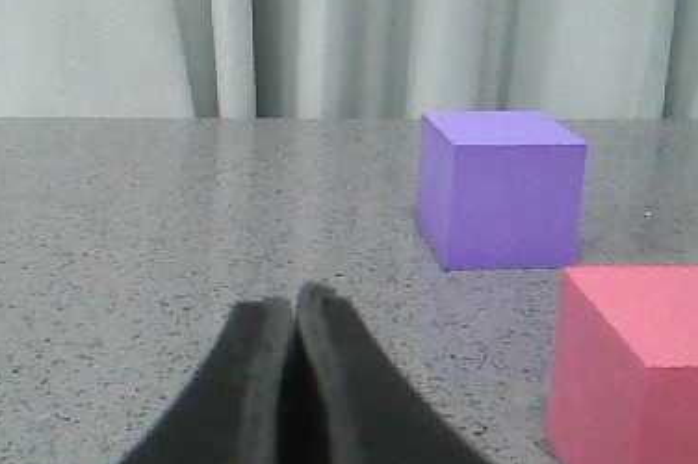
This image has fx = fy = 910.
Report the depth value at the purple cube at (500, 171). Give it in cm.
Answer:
40.4 centimeters.
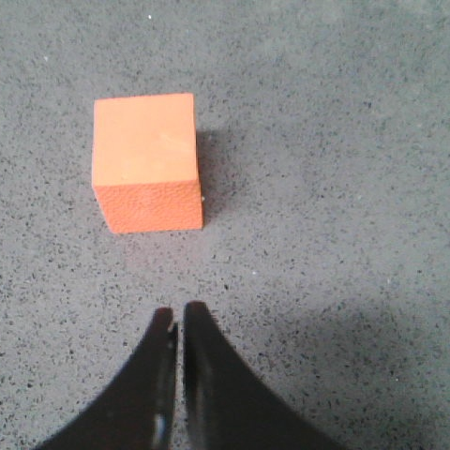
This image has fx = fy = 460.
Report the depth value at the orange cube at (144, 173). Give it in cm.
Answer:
24.8 centimeters.
